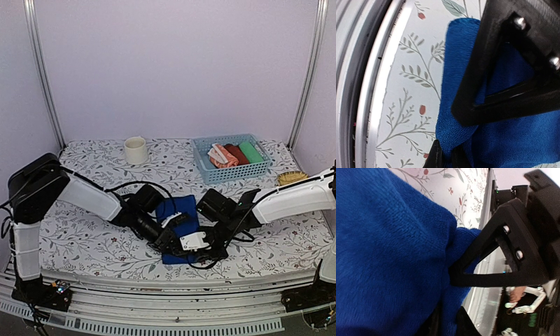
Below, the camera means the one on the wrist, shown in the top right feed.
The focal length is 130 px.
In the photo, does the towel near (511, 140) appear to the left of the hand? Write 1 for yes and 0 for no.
0
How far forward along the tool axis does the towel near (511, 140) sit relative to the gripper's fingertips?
6 millimetres.
